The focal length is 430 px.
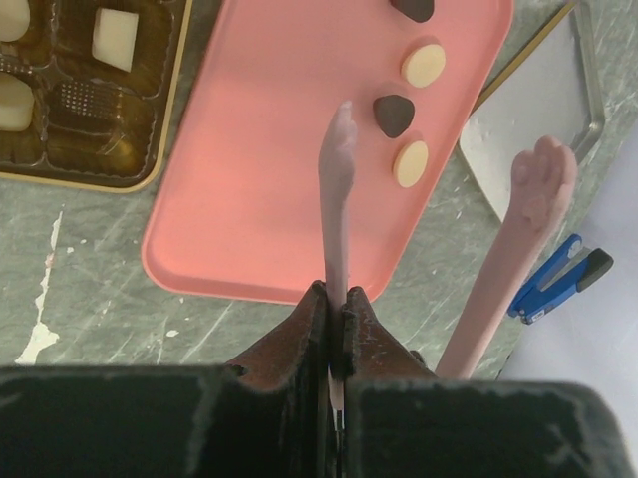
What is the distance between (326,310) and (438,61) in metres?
0.27

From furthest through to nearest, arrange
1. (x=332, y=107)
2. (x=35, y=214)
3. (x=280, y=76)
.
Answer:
1. (x=332, y=107)
2. (x=280, y=76)
3. (x=35, y=214)

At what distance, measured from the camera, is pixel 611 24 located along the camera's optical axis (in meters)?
0.43

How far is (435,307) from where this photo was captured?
0.48 meters

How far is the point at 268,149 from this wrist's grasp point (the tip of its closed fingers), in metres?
0.18

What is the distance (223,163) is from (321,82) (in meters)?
0.09

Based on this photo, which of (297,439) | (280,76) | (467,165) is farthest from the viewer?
(467,165)

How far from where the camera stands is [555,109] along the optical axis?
1.441 feet

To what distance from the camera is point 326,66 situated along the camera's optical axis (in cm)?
29.7

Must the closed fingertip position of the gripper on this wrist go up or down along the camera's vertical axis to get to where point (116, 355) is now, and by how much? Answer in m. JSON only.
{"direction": "down", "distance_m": 0.065}

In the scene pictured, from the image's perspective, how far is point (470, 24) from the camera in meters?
0.34

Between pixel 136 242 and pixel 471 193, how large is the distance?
314 millimetres

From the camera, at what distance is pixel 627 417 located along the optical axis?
21.33 inches

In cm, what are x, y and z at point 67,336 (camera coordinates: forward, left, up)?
(29.7, 16.4, -6.4)

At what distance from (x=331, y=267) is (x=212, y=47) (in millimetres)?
188

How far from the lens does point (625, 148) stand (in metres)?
0.56

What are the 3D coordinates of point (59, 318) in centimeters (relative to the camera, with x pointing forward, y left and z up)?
(28.9, 16.5, -5.1)

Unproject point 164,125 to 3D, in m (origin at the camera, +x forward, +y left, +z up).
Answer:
(0.217, 0.074, 0.055)

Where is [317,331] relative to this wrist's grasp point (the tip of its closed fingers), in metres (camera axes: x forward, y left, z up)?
(-0.049, 0.008, -0.003)

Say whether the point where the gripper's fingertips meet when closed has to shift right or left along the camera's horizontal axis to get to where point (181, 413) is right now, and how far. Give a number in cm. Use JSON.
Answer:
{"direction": "left", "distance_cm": 1.8}

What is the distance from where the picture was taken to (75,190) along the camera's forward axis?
0.857 feet

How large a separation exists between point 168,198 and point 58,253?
71mm

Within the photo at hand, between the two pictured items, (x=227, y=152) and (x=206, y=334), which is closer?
(x=227, y=152)

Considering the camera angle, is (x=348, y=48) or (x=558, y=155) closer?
(x=558, y=155)

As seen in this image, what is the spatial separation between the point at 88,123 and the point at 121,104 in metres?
0.02

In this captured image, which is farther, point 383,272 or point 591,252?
point 591,252

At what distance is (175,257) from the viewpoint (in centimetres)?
30.7
